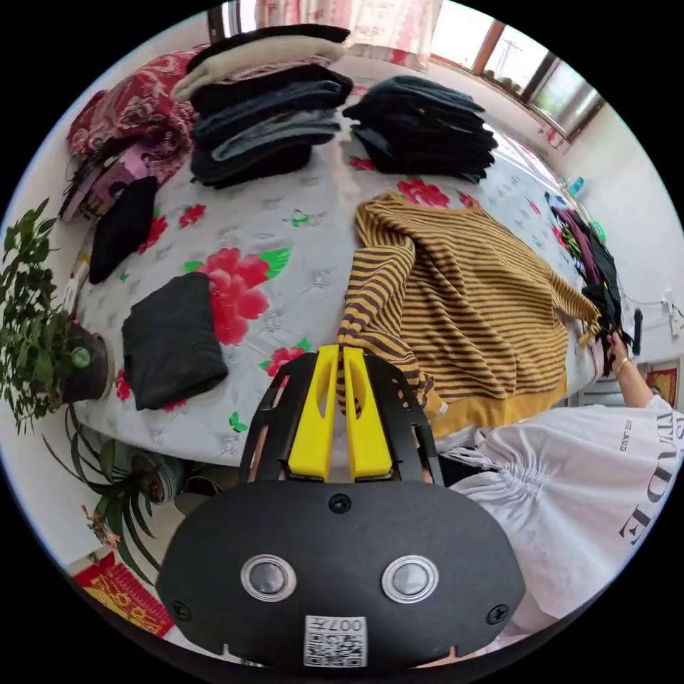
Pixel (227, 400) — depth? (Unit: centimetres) 32.2
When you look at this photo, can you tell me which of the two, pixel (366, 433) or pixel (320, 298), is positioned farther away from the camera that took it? pixel (320, 298)
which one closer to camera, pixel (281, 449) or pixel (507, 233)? pixel (281, 449)
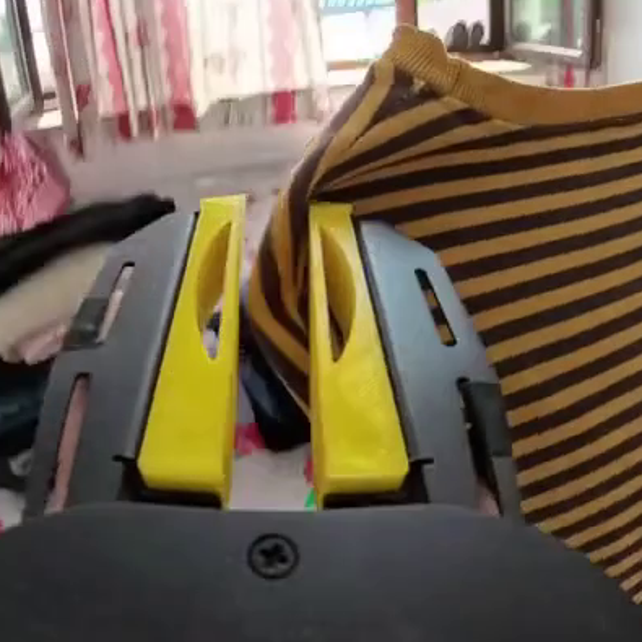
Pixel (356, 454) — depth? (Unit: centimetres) 7.3
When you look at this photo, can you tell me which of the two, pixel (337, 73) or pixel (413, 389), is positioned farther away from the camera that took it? pixel (337, 73)
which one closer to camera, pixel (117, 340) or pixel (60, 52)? pixel (117, 340)
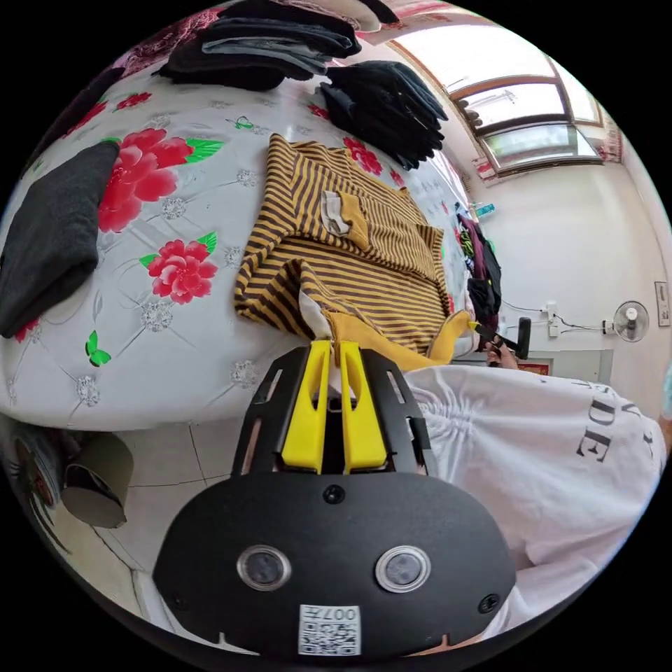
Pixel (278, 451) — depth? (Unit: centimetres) 6.2
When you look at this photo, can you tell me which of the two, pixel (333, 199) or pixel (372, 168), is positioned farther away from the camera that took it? pixel (372, 168)
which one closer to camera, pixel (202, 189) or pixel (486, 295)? pixel (202, 189)
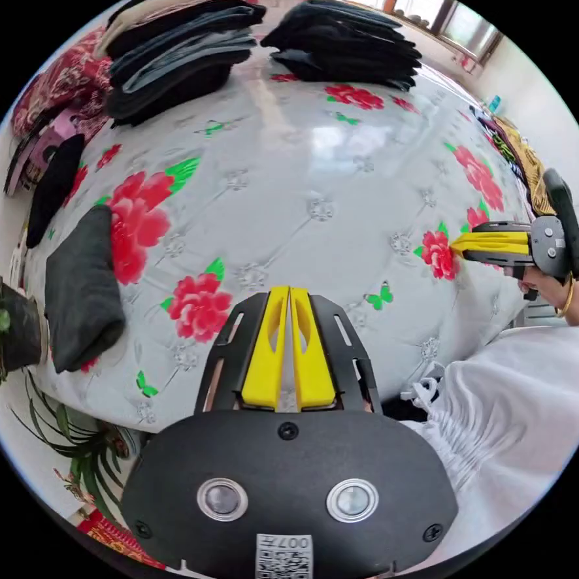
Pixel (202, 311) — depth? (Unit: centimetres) 20.2
